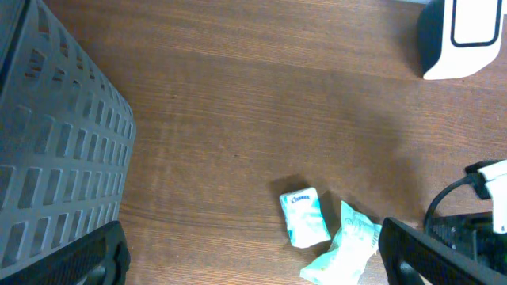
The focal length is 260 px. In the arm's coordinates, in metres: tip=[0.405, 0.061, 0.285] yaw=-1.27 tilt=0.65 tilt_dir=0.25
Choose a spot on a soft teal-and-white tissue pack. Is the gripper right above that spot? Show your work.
Soft teal-and-white tissue pack: at (306, 229)
Spot straight below the gripper: (245, 203)
Gap right in the picture ~ 0.084 m
Gap up in the picture ~ -0.033 m
Picture right, in the arm's axes = (cos(yaw), sin(yaw)) = (cos(-1.27), sin(-1.27)) = (0.296, -0.955)
Picture up, in the arm's axes = (-sin(yaw), cos(yaw)) = (0.955, 0.296)
Move = gap right * picture right + gap up * picture up = 0.084 * (0.296, -0.955) + (-0.033) * (0.955, 0.296) = (-0.007, -0.090) m
Target = tip + move = (0.405, 0.061) + (-0.007, -0.090) = (0.398, -0.029) m
Length of the move = sqrt((-0.007)**2 + (-0.090)**2) = 0.090 m
Lined up (within 0.02 m)? 0.090 >= 0.02, so no
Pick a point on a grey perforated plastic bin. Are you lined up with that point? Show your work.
Grey perforated plastic bin: at (67, 126)
Spot straight below the gripper: (245, 203)
Gap right in the picture ~ -0.153 m
Gap up in the picture ~ 0.067 m
Picture right, in the arm's axes = (cos(yaw), sin(yaw)) = (cos(-1.27), sin(-1.27)) = (0.296, -0.955)
Picture up, in the arm's axes = (-sin(yaw), cos(yaw)) = (0.955, 0.296)
Move = gap right * picture right + gap up * picture up = -0.153 * (0.296, -0.955) + 0.067 * (0.955, 0.296) = (0.019, 0.166) m
Target = tip + move = (0.405, 0.061) + (0.019, 0.166) = (0.424, 0.227) m
Length of the move = sqrt(0.019**2 + 0.166**2) = 0.167 m
Lined up (within 0.02 m)? 0.167 >= 0.02, so no
